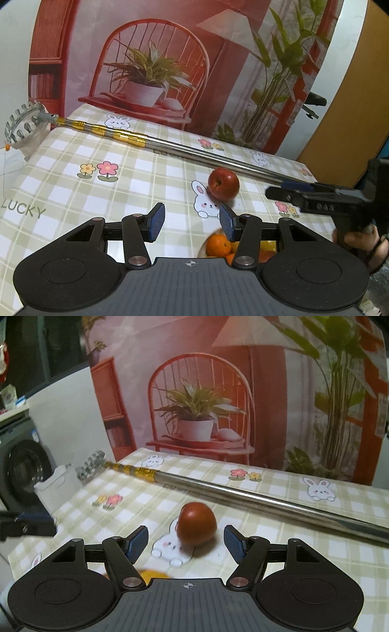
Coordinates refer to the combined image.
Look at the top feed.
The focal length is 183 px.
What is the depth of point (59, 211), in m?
0.214
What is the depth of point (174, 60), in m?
0.566
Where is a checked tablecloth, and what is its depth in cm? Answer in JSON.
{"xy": [126, 174], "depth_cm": 32.8}
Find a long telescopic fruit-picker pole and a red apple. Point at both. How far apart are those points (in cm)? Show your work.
Long telescopic fruit-picker pole: at (184, 148), depth ≈ 42.3 cm
Red apple: at (223, 184), depth ≈ 33.3 cm
Gap across the image ≈ 10.5 cm
Depth gap = 42.3 - 33.3 = 9.0 cm
Straight-line distance = sqrt(gap across the image^2 + depth gap^2) = sqrt(10.5^2 + 9.0^2) = 13.8 cm
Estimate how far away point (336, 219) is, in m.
0.186
